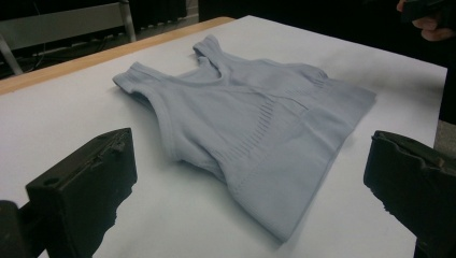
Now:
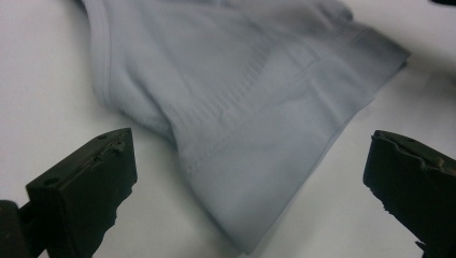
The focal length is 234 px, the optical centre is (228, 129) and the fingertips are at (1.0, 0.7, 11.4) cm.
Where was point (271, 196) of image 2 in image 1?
[293, 202]
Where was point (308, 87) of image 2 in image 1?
[304, 128]
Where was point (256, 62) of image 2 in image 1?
[265, 117]
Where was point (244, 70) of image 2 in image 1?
[258, 123]
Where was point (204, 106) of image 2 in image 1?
[237, 149]
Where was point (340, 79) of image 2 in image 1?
[326, 119]
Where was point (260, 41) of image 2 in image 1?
[264, 102]
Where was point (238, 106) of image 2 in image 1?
[259, 147]
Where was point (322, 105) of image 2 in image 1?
[316, 139]
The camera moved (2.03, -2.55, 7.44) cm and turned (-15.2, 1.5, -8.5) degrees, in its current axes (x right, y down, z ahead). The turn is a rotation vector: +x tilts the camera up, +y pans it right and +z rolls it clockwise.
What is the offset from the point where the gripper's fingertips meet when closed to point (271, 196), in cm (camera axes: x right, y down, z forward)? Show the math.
Same point in image 1: (293, 202)
Lens distortion: small
Corrected for the turn = (293, 202) rotated by (15.2, -1.5, 8.5) degrees = (277, 145)
Disparity in y = 145 - 196 = -51 px
Pixels from centre = 145 - 129 = 16 px
Depth = (focal length * move down - pixels from centre * move ahead) / disparity = (234 * (-2.55) - 16 * 7.44) / (-51) = (-596.7 - 119.04) / (-51) = -715.74 / (-51) = 14.0 cm
Right of the camera = (x - centre x) * depth / focal length = (271 - 228) * 14.0 / 234 = 2.6 cm
Down from the camera = (y - centre y) * depth / focal length = (196 - 129) * 14.0 / 234 = 4.0 cm
From the fingertips = (right, down, depth) - fingertips = (2.6, 4.0, 14.0) - (1.0, 0.7, 11.4) = (1.6, 3.3, 2.6) cm
Would the fingertips close on that exact spot? no
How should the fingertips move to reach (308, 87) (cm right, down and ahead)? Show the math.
Same point in image 1: (304, 128)
Lens distortion: small
Corrected for the turn = (304, 128) rotated by (15.2, -1.5, 8.5) degrees = (303, 76)
Disparity in y = 76 - 87 = -11 px
Pixels from centre = 76 - 129 = -53 px
Depth = (focal length * move down - pixels from centre * move ahead) / disparity = (234 * (-2.55) - (-53) * 7.44) / (-11) = (-596.7 - (-394.32)) / (-11) = -202.38 / (-11) = 18.4 cm
Right of the camera = (x - centre x) * depth / focal length = (308 - 228) * 18.4 / 234 = 6.3 cm
Down from the camera = (y - centre y) * depth / focal length = (87 - 129) * 18.4 / 234 = -3.3 cm
From the fingertips = (right, down, depth) - fingertips = (6.3, -3.3, 18.4) - (1.0, 0.7, 11.4) = (5.3, -4.0, 7.0) cm
Would the fingertips close on that exact spot? no
